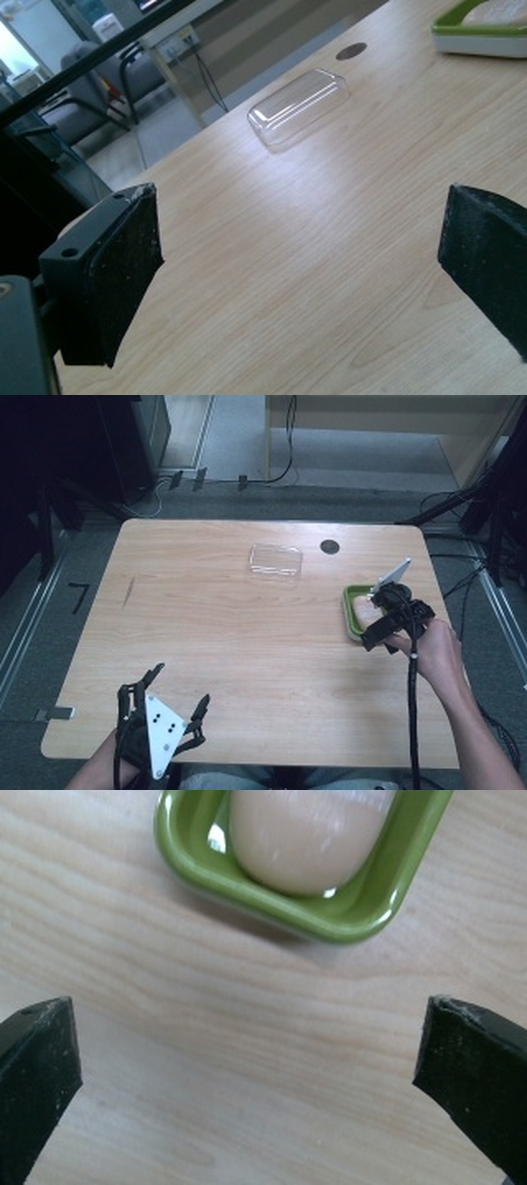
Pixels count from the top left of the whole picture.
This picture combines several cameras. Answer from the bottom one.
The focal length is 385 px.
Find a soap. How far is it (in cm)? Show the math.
Position in the image: (307, 835)
Edge pixels: (232, 843), (374, 843)
Span in pixels = 374 - 232 = 142 px
True span ≈ 5.1 cm
Distance from the camera = focal length * true span / span in pixels = 385 * 5.1 / 142 = 13.8 cm
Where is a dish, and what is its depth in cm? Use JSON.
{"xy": [189, 861], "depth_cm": 13.1}
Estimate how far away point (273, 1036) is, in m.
0.184
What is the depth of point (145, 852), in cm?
16.1
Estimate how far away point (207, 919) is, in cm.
16.9
